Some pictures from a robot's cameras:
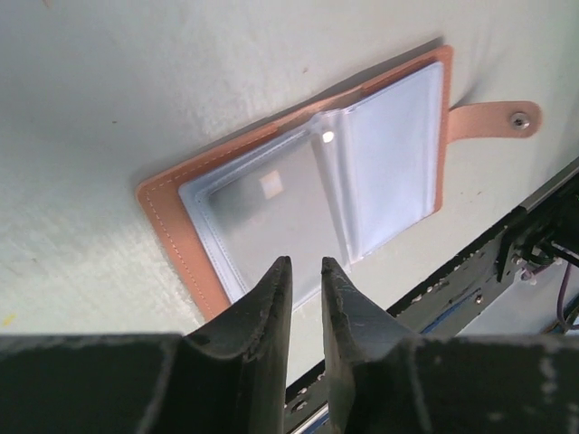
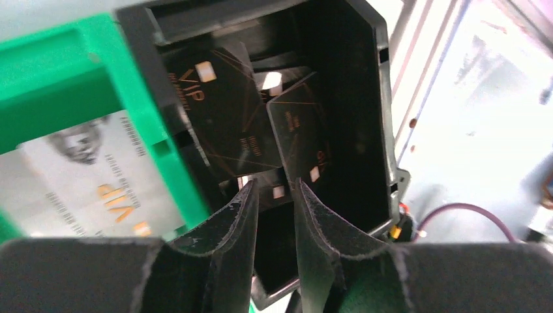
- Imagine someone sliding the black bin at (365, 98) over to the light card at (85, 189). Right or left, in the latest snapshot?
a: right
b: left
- b: left
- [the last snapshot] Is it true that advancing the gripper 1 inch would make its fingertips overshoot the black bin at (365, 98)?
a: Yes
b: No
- b: No
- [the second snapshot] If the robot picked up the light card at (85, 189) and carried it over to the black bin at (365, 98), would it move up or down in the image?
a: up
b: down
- a: up
